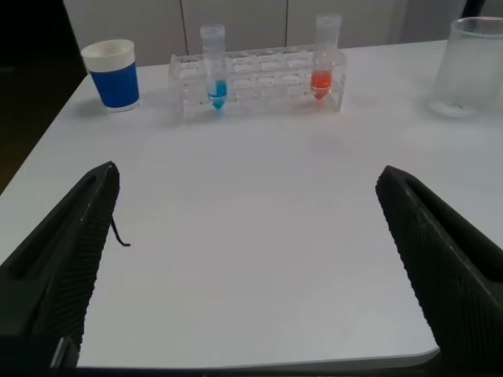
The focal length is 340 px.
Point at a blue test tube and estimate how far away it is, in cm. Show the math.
Location: (214, 29)
Edges: (212, 24), (215, 107)
Apparent span = √((215 - 212)² + (107 - 24)²) = 83 px
Physical span ≈ 10.7 cm
Distance from the camera = focal length · physical span / apparent span = 340 · 10.7 / 83 = 43.8 cm
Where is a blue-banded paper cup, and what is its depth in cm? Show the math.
Location: (109, 58)
Edges: (106, 41), (114, 111)
Apparent span = √((114 - 106)² + (111 - 41)²) = 70 px
Physical span ≈ 10.7 cm
Distance from the camera = focal length · physical span / apparent span = 340 · 10.7 / 70 = 52.0 cm
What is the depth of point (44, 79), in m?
2.836
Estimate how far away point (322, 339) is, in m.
0.244
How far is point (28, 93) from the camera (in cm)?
263.6
